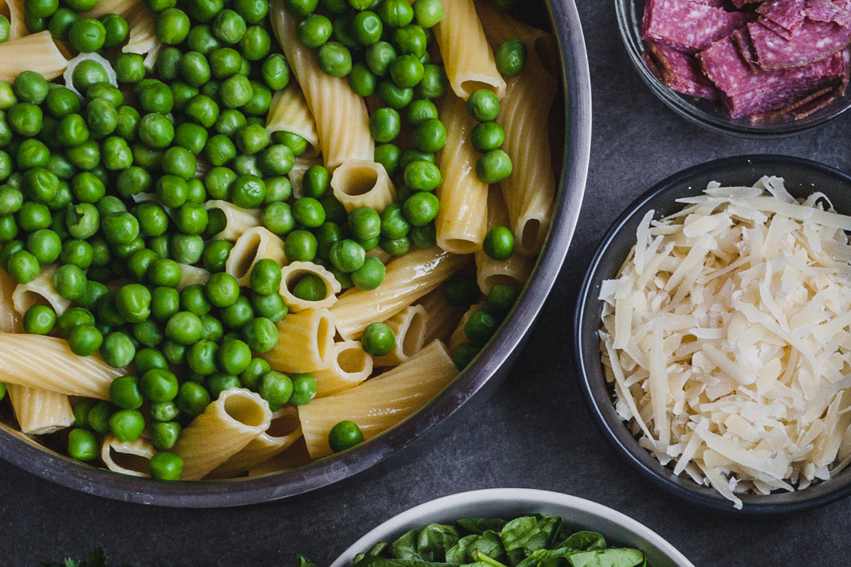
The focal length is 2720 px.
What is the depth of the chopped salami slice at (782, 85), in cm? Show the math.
Edges: (700, 61), (850, 74)
Real size: about 4.8 cm
Size in pixels = sqrt((850 - 700)^2 + (74 - 61)^2) = 151 px
Distance = focal length * real size / size in pixels = 2720 * 4.8 / 151 = 86.5 cm
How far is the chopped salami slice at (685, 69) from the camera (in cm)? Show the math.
Edges: (643, 55), (717, 90)
Real size: about 2.6 cm
Size in pixels = sqrt((717 - 643)^2 + (90 - 55)^2) = 82 px
Distance = focal length * real size / size in pixels = 2720 * 2.6 / 82 = 86.2 cm
